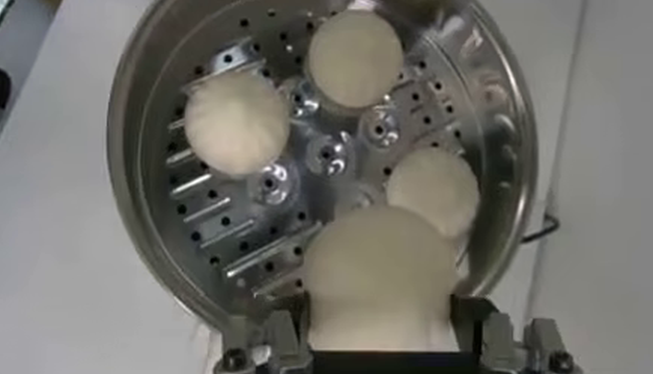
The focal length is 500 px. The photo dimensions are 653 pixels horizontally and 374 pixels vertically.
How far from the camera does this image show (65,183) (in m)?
0.51

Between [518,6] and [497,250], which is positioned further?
[518,6]

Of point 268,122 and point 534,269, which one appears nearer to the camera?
point 268,122

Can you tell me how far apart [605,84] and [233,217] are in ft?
1.72

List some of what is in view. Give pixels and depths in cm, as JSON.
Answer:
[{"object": "steamer", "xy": [322, 120], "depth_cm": 40.5}]

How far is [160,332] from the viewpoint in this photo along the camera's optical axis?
0.50 meters

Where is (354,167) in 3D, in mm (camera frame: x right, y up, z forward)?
(23, 16, 405)

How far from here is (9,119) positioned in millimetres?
512

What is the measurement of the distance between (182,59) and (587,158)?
0.49 m

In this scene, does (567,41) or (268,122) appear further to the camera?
(567,41)

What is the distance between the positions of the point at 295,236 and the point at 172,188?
0.10 metres

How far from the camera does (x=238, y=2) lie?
40.0 centimetres

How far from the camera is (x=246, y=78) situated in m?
0.36

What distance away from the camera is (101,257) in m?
0.50

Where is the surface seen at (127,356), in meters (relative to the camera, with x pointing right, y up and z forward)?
(-0.190, -0.163, 0.487)

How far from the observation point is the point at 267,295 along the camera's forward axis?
0.38 metres

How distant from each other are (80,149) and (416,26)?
0.35 metres

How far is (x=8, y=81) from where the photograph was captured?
99.4 cm
